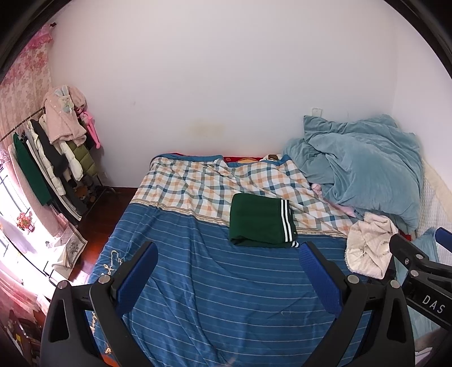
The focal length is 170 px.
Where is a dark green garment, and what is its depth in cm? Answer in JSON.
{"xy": [259, 221], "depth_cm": 78.4}
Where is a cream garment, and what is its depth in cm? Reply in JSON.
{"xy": [367, 255], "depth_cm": 56.6}
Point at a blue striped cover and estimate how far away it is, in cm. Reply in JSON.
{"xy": [215, 302], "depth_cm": 56.9}
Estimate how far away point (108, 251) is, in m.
0.70
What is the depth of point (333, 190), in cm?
80.9
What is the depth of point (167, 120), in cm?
117.5
